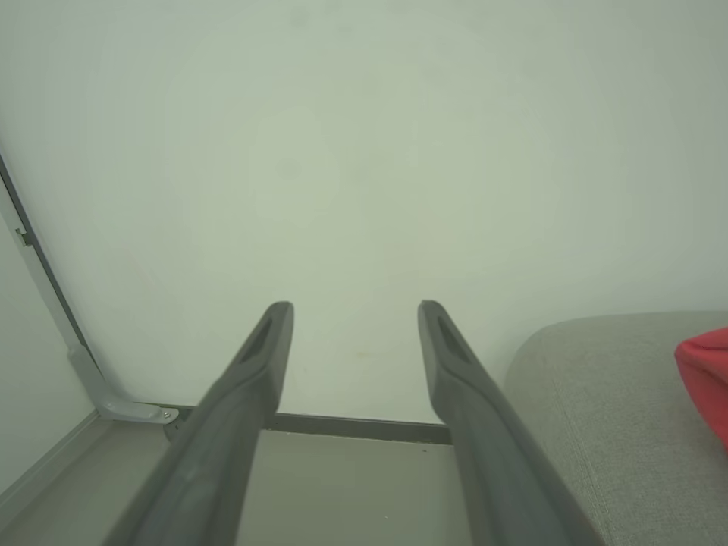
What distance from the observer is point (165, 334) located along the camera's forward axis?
78.5 cm

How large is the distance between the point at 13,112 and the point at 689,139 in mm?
1045

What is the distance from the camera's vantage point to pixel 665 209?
0.476 metres

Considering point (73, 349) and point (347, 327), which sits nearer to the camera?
point (347, 327)

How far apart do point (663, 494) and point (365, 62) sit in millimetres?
549

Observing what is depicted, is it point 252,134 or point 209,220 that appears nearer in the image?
point 252,134

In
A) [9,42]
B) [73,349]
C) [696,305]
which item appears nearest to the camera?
[696,305]

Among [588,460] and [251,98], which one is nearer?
[588,460]

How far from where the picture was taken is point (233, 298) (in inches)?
27.78

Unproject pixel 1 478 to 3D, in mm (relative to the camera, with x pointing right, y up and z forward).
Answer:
(-694, -389, 648)

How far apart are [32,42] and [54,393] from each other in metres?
0.663

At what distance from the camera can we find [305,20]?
0.497m

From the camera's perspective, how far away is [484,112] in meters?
0.489

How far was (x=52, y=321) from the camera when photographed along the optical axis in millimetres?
777

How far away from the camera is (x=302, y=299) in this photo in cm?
67.1

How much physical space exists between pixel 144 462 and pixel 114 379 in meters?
0.231

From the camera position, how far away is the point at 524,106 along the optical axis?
475 millimetres

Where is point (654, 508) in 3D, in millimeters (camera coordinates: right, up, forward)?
(210, -169, 244)

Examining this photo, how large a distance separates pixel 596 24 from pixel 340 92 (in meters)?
0.313

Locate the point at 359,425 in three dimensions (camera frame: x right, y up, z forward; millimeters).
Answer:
(-11, -320, 753)

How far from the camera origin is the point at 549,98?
0.465 meters

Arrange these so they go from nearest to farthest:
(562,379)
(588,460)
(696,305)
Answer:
1. (588,460)
2. (562,379)
3. (696,305)

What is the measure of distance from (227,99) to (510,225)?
0.451 m
